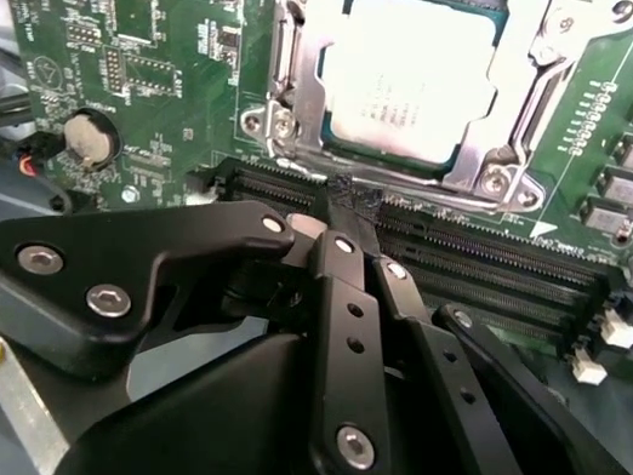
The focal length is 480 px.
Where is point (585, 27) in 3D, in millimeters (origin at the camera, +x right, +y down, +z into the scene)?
(68, -53, 123)

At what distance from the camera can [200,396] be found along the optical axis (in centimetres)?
6.7

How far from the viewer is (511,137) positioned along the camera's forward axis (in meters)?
0.141

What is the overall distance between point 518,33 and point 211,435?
120 millimetres

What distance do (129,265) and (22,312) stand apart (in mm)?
17

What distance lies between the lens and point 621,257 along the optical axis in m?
0.157

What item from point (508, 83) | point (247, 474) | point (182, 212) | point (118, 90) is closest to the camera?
point (247, 474)

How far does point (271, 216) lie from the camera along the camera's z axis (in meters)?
0.116

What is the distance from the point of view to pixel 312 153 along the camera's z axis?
16.1 cm

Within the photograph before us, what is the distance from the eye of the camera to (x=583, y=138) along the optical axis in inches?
5.53

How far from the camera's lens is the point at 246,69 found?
15.7 centimetres

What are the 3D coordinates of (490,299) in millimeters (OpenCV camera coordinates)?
(64, 23, 178)

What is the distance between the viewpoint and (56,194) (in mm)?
221

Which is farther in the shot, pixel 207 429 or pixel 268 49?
pixel 268 49

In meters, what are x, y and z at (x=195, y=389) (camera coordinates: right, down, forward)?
(-0.017, 0.022, 0.068)

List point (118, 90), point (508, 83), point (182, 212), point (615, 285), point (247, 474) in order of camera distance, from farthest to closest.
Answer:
point (118, 90), point (615, 285), point (508, 83), point (182, 212), point (247, 474)

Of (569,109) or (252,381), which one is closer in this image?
(252,381)

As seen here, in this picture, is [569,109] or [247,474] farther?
[569,109]

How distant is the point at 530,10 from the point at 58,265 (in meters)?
0.122

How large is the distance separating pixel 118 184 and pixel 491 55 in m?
0.152

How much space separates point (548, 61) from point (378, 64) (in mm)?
45

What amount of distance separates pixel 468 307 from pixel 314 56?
107 mm

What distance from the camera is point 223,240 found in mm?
97
